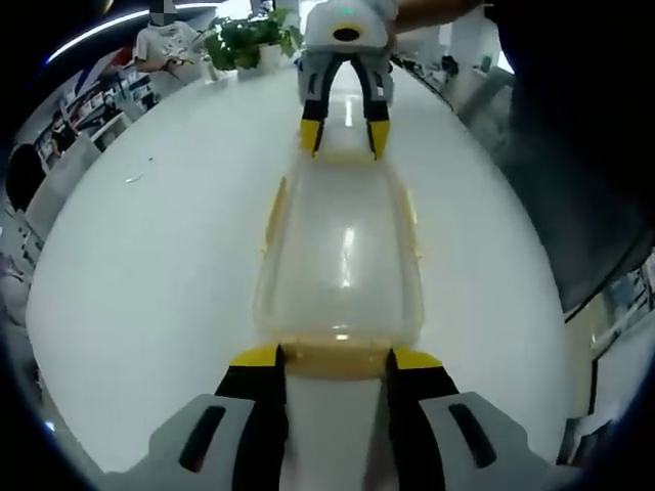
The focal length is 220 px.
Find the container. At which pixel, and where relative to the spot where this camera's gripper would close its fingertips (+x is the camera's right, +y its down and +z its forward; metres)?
(343, 256), offset (0.009, -0.043, 0.022)

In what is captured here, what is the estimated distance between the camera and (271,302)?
132mm

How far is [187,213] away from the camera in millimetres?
191

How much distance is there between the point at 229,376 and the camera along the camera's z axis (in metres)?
0.07

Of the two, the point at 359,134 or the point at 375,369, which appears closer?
the point at 375,369

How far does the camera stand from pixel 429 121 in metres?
0.31

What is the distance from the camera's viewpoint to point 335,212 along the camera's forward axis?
16.9 cm

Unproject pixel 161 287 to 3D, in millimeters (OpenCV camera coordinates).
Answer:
(-153, 38, 144)

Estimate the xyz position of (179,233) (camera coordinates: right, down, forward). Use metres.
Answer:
(-0.154, -0.012, 0.176)

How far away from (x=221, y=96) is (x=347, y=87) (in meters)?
0.35

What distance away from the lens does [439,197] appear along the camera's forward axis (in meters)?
0.20

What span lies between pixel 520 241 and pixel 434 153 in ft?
0.52

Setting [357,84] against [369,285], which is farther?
[357,84]

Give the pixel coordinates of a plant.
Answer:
(246, 41)

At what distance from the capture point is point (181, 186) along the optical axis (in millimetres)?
217

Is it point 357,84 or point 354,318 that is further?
point 357,84

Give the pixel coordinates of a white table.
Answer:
(143, 267)

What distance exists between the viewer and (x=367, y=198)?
0.584ft

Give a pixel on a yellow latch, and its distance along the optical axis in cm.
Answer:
(335, 355), 11.2 cm

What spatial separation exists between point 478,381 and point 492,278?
8.8cm

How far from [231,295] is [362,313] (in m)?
0.10
